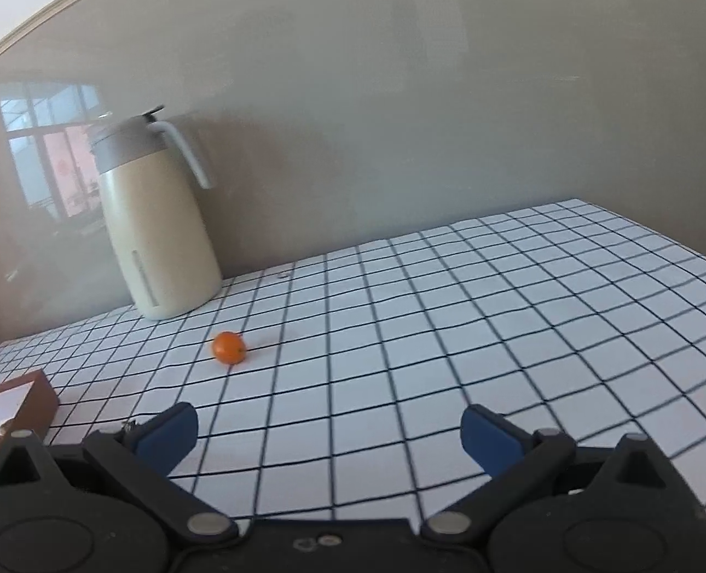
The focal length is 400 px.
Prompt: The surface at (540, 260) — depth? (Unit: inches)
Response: 16.7 in.

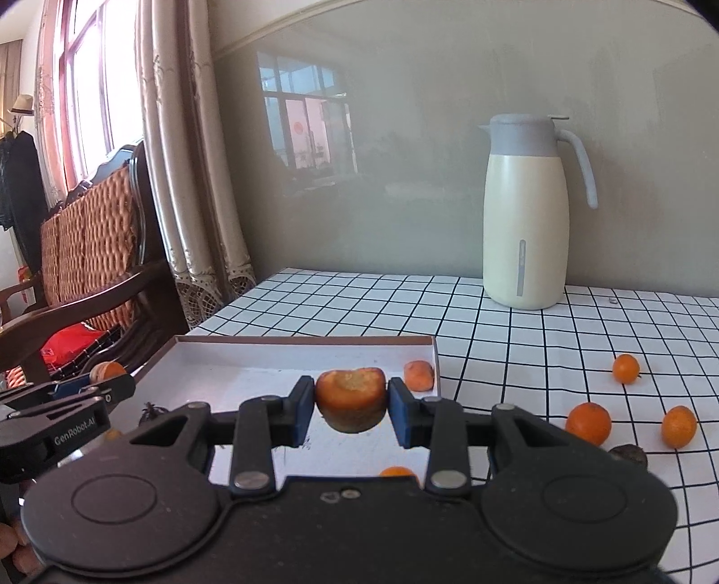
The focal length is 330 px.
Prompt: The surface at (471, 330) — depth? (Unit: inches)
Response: 16.3 in.

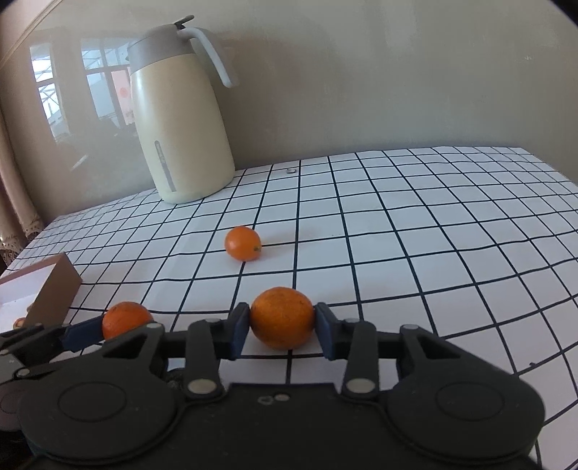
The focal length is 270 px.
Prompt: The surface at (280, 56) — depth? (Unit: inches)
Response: 13.8 in.

